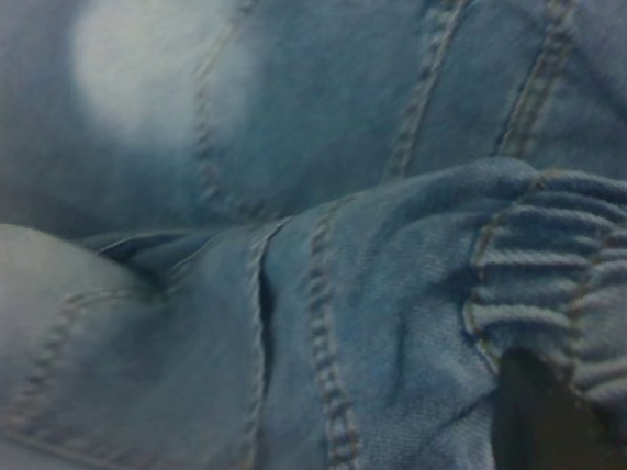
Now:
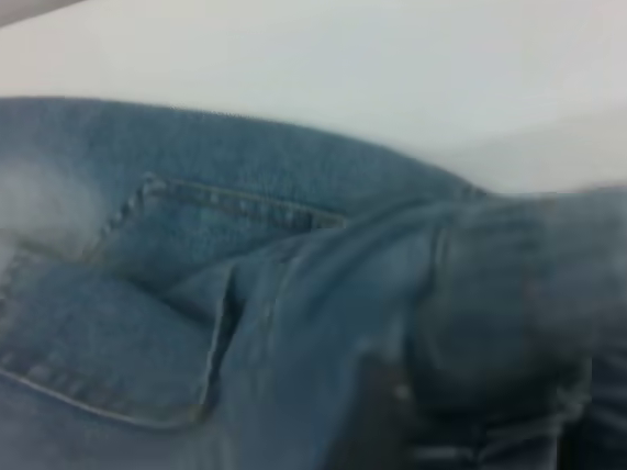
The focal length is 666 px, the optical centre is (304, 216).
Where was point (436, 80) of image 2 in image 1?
out of view
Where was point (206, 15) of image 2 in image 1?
out of view
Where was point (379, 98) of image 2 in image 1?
out of view
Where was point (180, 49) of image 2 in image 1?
out of view
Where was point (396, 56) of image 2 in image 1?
out of view
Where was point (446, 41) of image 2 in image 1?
out of view
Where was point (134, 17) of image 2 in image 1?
out of view
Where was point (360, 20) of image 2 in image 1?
out of view
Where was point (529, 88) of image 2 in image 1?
out of view
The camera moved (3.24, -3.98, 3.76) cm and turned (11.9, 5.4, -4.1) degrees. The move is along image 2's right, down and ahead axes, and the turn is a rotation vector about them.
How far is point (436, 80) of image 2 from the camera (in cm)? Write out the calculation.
Match in image 1: out of view, so can't triangulate
Depth by eye ≈ 24.4 cm
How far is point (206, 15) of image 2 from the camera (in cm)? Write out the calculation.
Match in image 1: out of view, so can't triangulate
Depth by eye ≈ 31.4 cm
